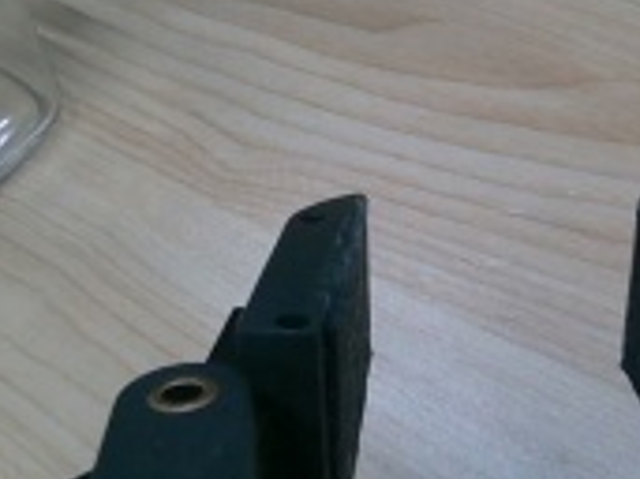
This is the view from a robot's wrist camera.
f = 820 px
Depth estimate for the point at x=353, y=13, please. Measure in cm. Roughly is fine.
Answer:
24 centimetres.
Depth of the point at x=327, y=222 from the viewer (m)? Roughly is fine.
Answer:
0.10 metres.
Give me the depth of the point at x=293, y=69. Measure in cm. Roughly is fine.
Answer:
22 centimetres.
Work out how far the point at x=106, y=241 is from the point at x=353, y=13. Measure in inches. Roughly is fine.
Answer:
4 inches.
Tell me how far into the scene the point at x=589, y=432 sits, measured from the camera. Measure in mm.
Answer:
144 millimetres.
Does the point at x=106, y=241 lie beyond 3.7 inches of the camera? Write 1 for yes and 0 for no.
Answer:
1
